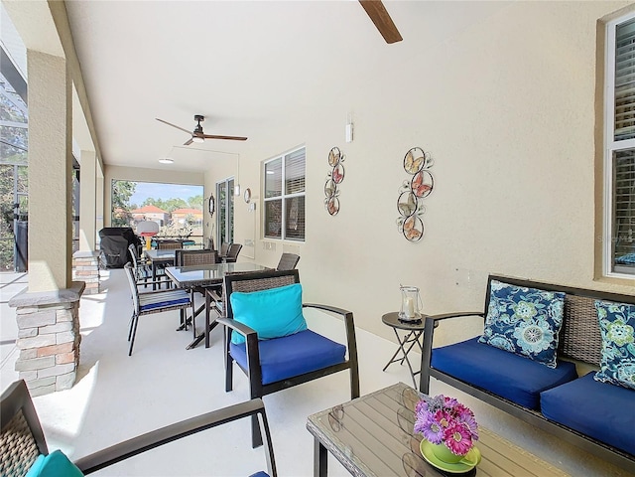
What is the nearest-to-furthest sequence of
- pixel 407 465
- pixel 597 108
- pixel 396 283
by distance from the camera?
1. pixel 407 465
2. pixel 597 108
3. pixel 396 283

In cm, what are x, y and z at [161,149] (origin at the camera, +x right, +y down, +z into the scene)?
(-352, -200, 715)

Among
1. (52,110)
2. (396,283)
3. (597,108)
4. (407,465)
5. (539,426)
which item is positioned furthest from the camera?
(396,283)

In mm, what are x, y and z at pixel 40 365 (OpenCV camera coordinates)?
(-2044, 933, 2338)

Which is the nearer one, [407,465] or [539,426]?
[407,465]

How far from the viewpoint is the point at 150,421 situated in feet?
6.72

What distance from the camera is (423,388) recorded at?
2.14 meters

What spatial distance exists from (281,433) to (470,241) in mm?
2002

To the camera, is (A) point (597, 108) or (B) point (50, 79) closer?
(A) point (597, 108)

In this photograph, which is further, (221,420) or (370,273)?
(370,273)

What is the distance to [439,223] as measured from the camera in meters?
2.85

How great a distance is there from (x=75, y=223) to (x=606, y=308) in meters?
10.2

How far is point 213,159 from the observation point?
323 inches

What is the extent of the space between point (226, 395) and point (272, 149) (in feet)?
14.4

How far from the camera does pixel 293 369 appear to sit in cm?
198

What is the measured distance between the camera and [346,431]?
1329mm

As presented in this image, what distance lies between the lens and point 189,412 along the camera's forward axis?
2146mm

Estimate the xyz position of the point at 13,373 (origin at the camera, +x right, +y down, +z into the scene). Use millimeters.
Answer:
(-2504, 1107, 2611)

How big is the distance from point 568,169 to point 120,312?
5211 mm

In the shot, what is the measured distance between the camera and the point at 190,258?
4.50m

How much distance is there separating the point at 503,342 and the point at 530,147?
53.6 inches

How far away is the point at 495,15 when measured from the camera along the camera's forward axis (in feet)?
7.87

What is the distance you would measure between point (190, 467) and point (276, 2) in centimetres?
299
